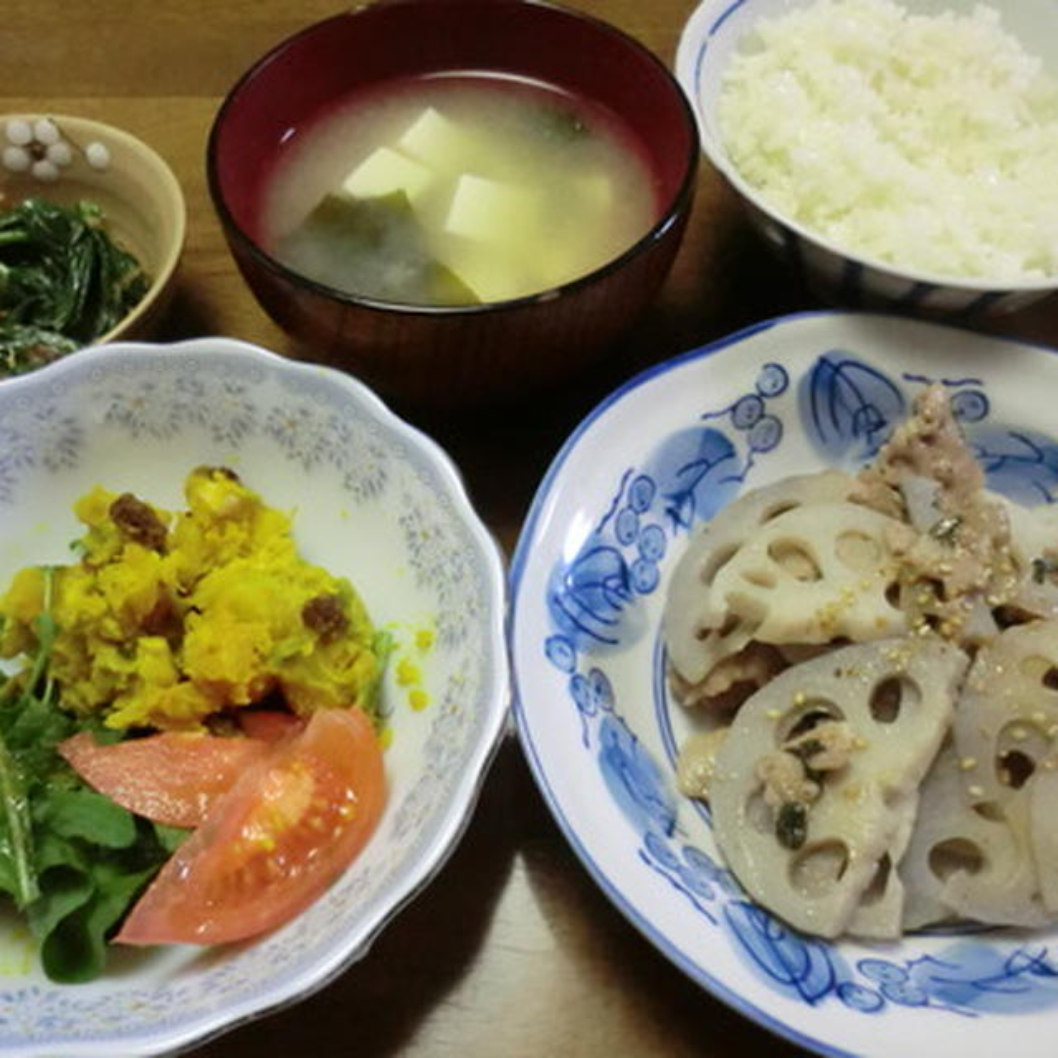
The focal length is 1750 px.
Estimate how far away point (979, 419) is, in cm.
40.3
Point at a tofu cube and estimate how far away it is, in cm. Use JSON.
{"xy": [486, 271], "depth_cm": 42.0}
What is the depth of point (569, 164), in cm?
43.9
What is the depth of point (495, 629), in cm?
34.6
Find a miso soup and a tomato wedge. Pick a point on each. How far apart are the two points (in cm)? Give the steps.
Miso soup: pixel (458, 190), depth ~ 43.5 cm
Tomato wedge: pixel (271, 838), depth ~ 33.7 cm
Offset across the image ~ 14.8 cm
Depth offset = 43.5 - 33.7 = 9.8 cm
Distance = sqrt(offset across the image**2 + depth offset**2) = sqrt(14.8**2 + 9.8**2) = 17.8 cm
